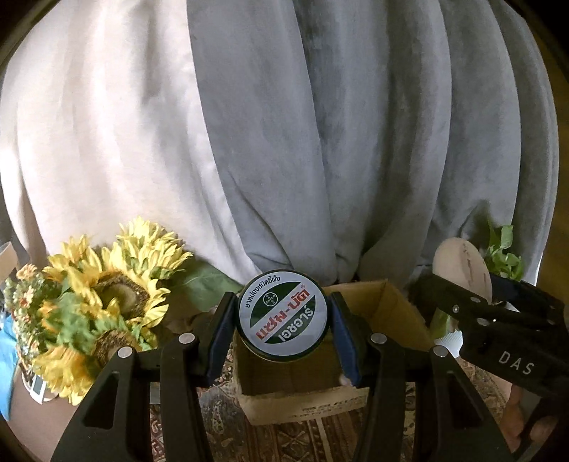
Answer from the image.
(1) how far is it the round tin seen at x=282, y=317 to the cardboard box seen at x=302, y=401
Use a full sentence.
Solution: A straight line from the round tin seen at x=282, y=317 to the cardboard box seen at x=302, y=401 would be 5.8 inches long.
(2) need distance the spot at x=380, y=283 to the spot at x=331, y=404
Use a full sentence.
Solution: Measured point to point, the spot at x=380, y=283 and the spot at x=331, y=404 are 7.5 inches apart.
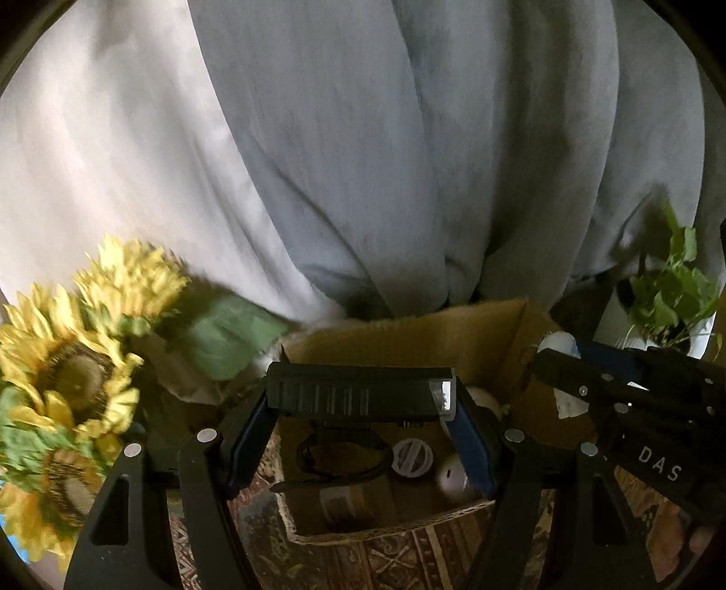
(3) how far is it the open cardboard box seen at x=408, y=335 to the long black flashlight seen at x=357, y=399
Use a full sentence.
Solution: A straight line from the open cardboard box seen at x=408, y=335 to the long black flashlight seen at x=357, y=399 would be 5.5 inches long.
(4) need distance the spot at x=595, y=301 to the spot at x=439, y=412
Use a full sentence.
Solution: Measured point to point, the spot at x=595, y=301 and the spot at x=439, y=412 are 15.7 inches apart.
